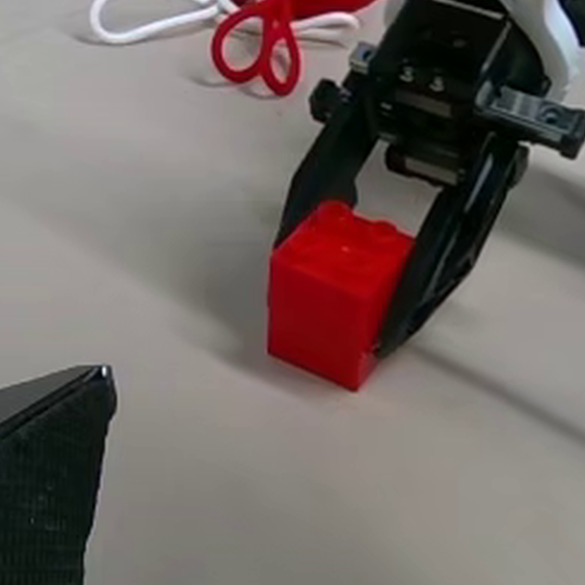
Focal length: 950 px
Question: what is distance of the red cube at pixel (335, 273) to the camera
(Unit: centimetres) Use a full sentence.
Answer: The distance from the camera to the red cube at pixel (335, 273) is 25.5 centimetres.

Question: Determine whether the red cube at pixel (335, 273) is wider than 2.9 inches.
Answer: No.

